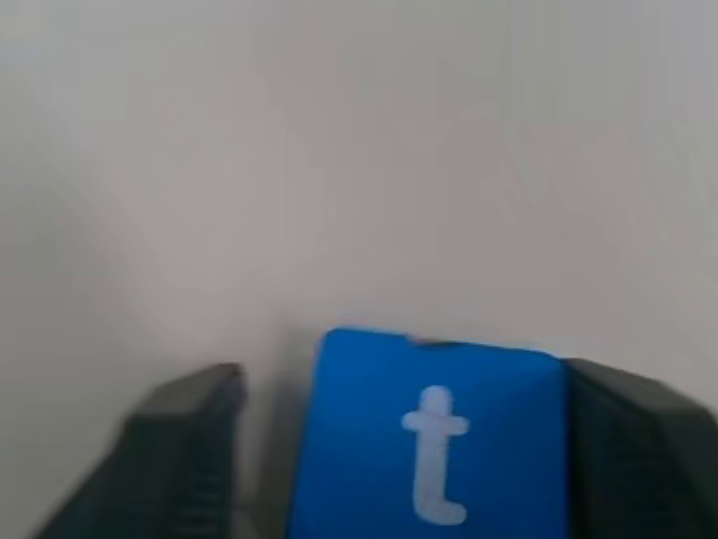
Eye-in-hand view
Depth estimate for point (x=600, y=503), please. [mm] Format: JSON -> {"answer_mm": 86}
Estimate the camera's range to point (x=635, y=434). [mm] Format: JSON -> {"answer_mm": 77}
Does point (x=493, y=304) or point (x=372, y=458) sit farther from the camera? Format: JSON -> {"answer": "point (x=493, y=304)"}
Determine whether point (x=680, y=464) or point (x=409, y=483) is closer to the camera. Format: JSON -> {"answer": "point (x=680, y=464)"}
Tell me the distance from the viewpoint to point (x=411, y=355). [mm] Format: JSON -> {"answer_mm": 99}
what's the real distance point (x=372, y=458) to point (x=600, y=503)
[mm] Format: JSON -> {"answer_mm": 27}
